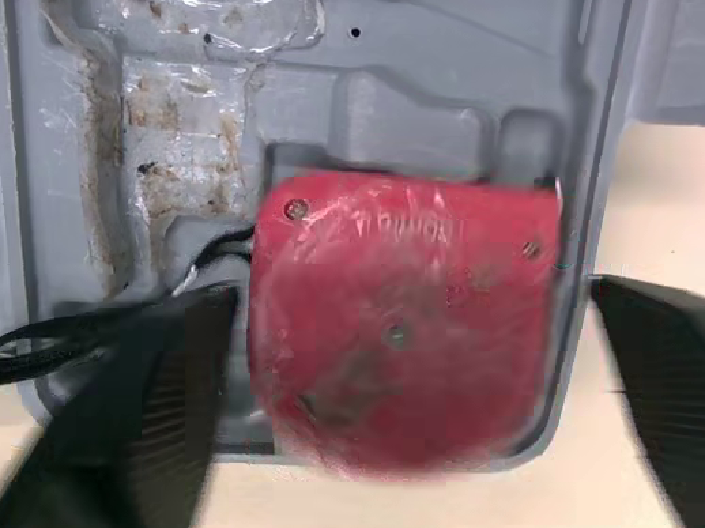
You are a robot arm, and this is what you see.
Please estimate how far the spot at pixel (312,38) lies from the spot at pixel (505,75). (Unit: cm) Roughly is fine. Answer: ~4 cm
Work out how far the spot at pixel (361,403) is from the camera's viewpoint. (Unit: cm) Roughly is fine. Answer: ~9 cm
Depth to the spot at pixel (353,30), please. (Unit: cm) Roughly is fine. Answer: ~11 cm
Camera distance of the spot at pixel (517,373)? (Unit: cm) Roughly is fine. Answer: ~9 cm
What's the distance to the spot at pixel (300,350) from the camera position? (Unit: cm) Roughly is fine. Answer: ~9 cm
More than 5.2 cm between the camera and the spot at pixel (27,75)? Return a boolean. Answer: true
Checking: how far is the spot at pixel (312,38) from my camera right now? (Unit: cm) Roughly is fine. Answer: ~11 cm
